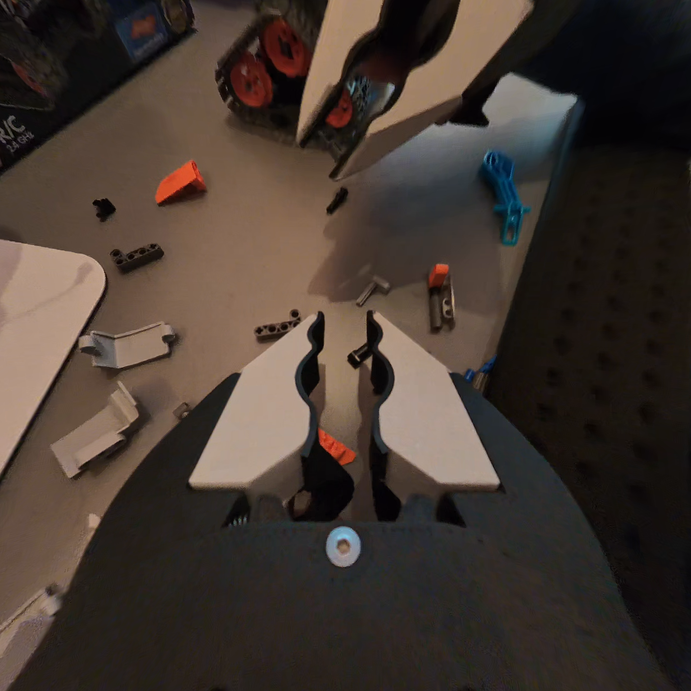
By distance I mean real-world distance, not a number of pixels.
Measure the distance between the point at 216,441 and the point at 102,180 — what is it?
28.6 cm

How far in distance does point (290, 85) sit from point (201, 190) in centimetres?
13.4

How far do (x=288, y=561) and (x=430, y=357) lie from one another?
0.073m

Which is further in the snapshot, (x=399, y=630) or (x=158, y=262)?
(x=158, y=262)

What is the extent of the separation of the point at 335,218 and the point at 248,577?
0.765ft

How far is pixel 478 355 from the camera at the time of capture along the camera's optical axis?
0.194m

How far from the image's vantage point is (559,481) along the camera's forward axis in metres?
0.063

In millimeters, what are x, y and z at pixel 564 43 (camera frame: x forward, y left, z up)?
(201, -152, 210)

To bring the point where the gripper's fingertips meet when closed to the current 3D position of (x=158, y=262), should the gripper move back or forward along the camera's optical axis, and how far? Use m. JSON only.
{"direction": "forward", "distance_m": 0.061}

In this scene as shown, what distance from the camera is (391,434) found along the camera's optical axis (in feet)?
0.241

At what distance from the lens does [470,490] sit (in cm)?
6.2

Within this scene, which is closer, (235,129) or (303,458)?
(303,458)

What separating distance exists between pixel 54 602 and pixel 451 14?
1.018 ft

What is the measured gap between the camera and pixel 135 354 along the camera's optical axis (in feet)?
0.602

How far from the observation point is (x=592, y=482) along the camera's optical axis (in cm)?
14.3

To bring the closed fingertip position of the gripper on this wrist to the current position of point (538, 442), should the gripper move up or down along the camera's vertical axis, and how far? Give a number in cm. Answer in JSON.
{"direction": "down", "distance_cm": 6.6}

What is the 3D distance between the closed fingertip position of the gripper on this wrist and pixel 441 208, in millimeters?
154

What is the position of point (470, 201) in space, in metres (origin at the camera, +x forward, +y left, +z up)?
(0.245, -0.105, 0.122)

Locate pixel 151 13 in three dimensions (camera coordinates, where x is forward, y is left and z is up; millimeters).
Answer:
(278, 186, 319)

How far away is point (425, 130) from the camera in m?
0.275

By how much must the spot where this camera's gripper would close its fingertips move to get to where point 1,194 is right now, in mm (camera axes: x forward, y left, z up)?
(78, 273, 104)

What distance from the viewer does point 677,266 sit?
0.630ft

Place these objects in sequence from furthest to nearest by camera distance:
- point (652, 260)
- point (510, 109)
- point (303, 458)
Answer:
1. point (510, 109)
2. point (652, 260)
3. point (303, 458)

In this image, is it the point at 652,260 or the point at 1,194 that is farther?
the point at 1,194

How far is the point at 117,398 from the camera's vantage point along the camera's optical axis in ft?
0.544

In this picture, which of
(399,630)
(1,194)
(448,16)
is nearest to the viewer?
(399,630)

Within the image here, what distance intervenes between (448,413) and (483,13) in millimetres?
158
